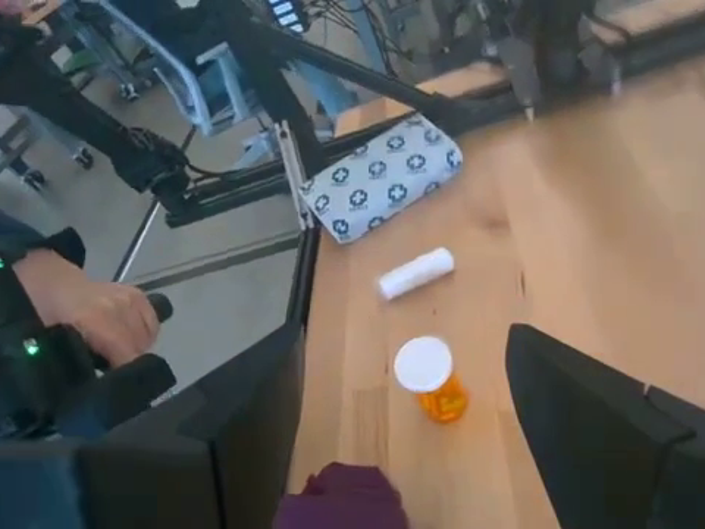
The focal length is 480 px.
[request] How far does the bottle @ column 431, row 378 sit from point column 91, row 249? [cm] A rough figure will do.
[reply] My estimate is 297 cm.
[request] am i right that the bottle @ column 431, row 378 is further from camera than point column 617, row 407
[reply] yes
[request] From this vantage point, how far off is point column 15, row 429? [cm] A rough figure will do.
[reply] Depth: 25 cm.
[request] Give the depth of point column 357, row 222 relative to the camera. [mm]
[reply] Maybe 579 mm.
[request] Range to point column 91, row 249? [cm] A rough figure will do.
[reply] Around 284 cm.
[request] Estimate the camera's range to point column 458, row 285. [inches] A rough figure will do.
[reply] About 19 in from the camera.
